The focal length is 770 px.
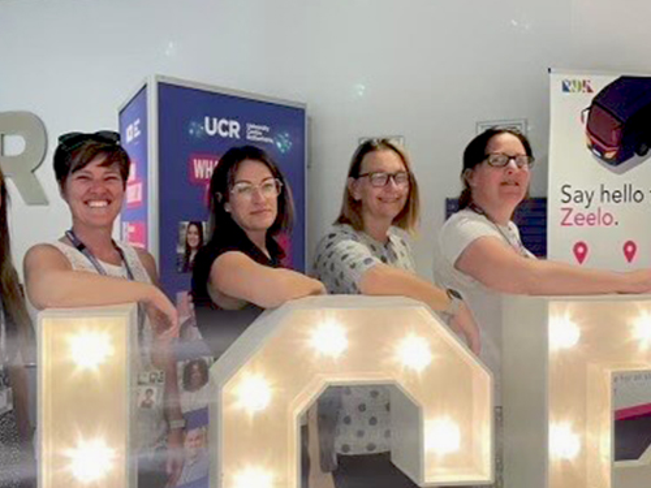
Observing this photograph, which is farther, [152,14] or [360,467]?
[152,14]

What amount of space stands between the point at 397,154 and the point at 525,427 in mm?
892

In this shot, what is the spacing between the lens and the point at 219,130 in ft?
12.2

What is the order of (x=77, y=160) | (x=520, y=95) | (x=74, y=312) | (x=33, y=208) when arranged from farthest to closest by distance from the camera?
(x=33, y=208) → (x=520, y=95) → (x=77, y=160) → (x=74, y=312)

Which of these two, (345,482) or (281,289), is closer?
(281,289)

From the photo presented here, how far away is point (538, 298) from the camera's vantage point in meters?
1.29

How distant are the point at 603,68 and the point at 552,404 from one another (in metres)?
3.12

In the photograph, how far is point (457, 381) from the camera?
1.28 metres

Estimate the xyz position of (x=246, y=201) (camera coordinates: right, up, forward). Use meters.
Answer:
(-0.18, 0.10, 1.74)

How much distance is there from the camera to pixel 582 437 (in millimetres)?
1304

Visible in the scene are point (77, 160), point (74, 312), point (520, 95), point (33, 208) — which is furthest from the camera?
point (33, 208)

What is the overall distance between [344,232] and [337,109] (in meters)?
2.67

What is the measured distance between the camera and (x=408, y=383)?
1.27 m

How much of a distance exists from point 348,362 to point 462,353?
0.61 feet

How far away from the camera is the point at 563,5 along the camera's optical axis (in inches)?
157

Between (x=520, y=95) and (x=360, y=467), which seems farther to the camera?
(x=520, y=95)

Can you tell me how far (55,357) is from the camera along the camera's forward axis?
1210 mm

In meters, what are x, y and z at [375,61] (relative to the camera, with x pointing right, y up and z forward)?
(0.28, 1.04, 4.39)

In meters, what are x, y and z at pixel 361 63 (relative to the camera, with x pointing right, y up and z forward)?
(0.20, 1.04, 4.42)

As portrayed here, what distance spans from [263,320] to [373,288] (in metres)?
0.25

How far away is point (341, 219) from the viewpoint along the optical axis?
202cm

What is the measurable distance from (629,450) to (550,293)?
101 inches

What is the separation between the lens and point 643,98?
3815 mm
